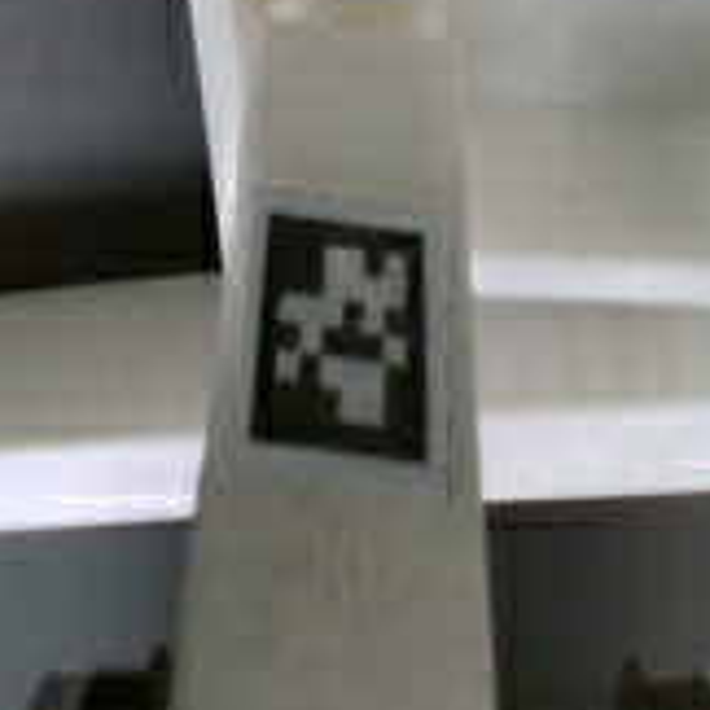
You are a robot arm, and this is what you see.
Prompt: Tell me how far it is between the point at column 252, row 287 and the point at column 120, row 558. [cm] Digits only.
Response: 18.7

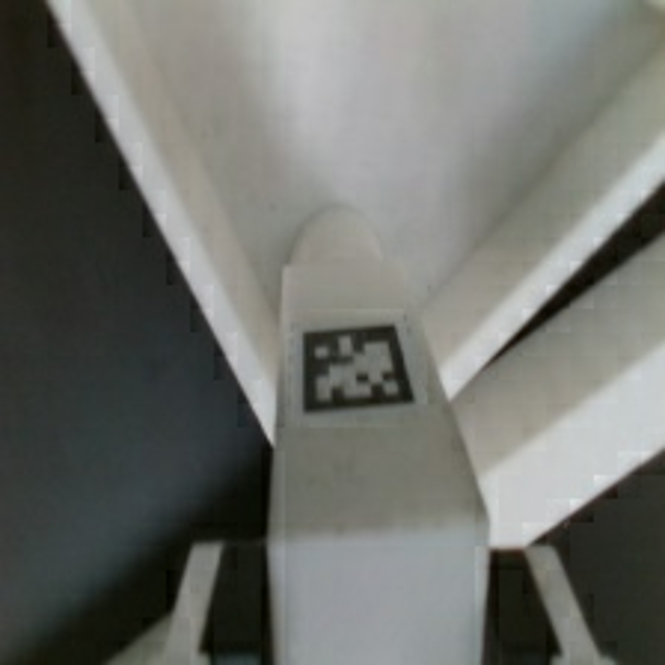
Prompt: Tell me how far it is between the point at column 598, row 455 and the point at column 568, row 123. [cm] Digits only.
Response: 5.6

